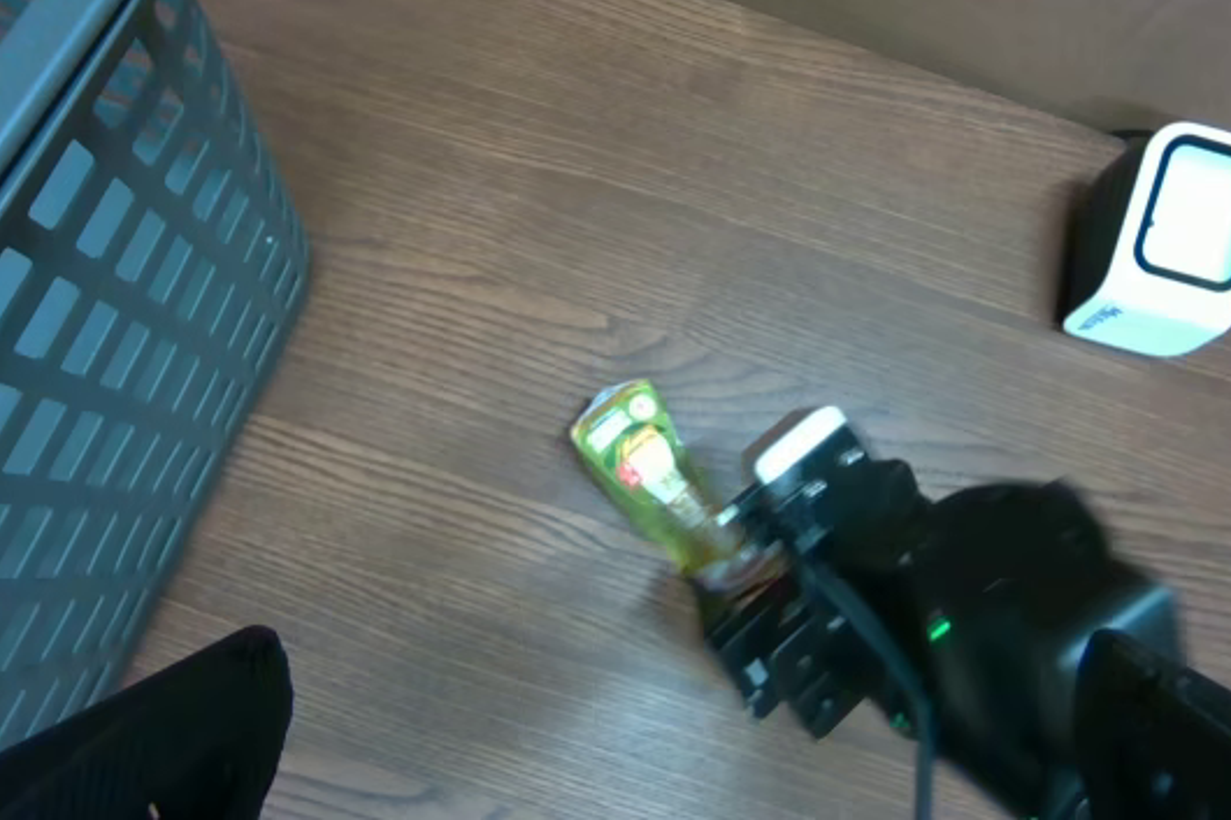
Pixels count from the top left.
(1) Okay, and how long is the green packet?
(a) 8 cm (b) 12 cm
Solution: b
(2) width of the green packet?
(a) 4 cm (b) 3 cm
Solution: a
